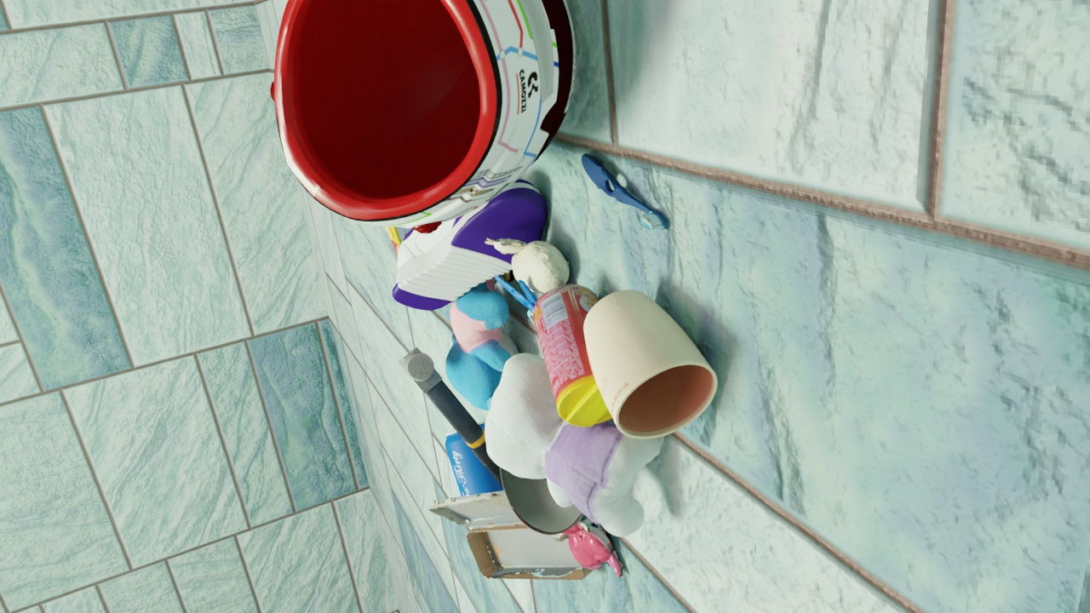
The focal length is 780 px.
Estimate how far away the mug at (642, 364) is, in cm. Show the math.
Edges: (599, 300), (683, 427)
Real size across the line of sight ≈ 12.5 cm
Size in pixels = √((683 − 599)² + (427 − 300)²) = 152 px
Depth = focal length × real size / size in pixels = 780 × 12.5 / 152 = 64.1 cm
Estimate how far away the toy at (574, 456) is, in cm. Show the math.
Edges: (486, 415), (644, 515)
Real size across the line of sight ≈ 18.5 cm
Size in pixels = √((644 − 486)² + (515 − 415)²) = 187 px
Depth = focal length × real size / size in pixels = 780 × 18.5 / 187 = 77.2 cm
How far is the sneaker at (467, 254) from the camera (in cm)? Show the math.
Edges: (392, 289), (548, 216)
Real size across the line of sight ≈ 19.7 cm
Size in pixels = √((548 − 392)² + (289 − 216)²) = 172 px
Depth = focal length × real size / size in pixels = 780 × 19.7 / 172 = 89.3 cm
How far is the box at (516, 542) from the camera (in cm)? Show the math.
Edges: (430, 508), (590, 571)
Real size across the line of sight ≈ 22.3 cm
Size in pixels = √((590 − 430)² + (571 − 508)²) = 172 px
Depth = focal length × real size / size in pixels = 780 × 22.3 / 172 = 101.1 cm
